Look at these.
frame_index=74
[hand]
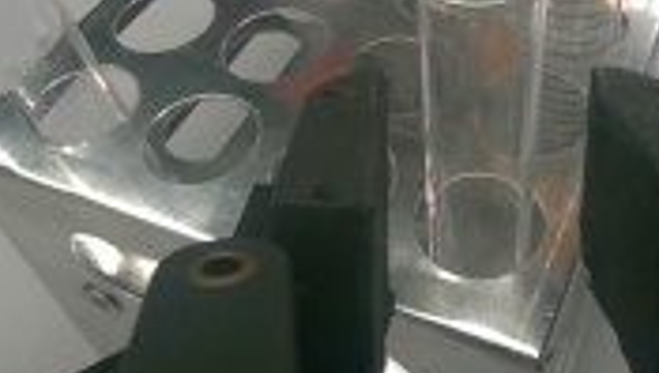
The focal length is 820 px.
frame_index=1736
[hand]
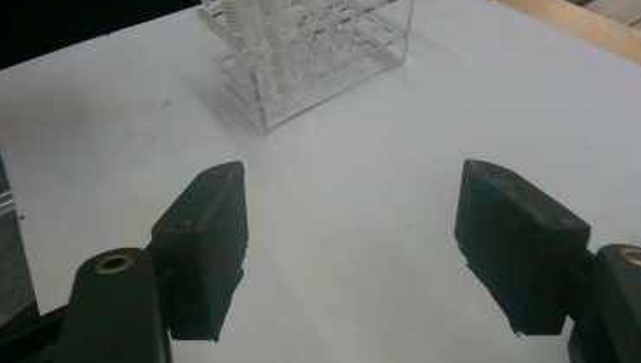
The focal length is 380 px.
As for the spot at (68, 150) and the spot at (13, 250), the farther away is the spot at (13, 250).
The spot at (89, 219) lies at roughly 26 cm from the camera.
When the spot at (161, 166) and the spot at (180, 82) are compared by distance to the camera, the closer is the spot at (161, 166).
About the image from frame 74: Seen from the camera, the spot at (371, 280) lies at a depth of 8 cm.
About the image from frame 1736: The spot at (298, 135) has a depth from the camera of 30 cm.
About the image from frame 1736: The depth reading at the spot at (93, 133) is 31 cm.
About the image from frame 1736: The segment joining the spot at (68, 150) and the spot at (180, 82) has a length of 11 cm.
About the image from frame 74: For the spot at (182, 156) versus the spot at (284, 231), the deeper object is the spot at (182, 156).
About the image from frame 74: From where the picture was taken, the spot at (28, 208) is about 14 cm away.
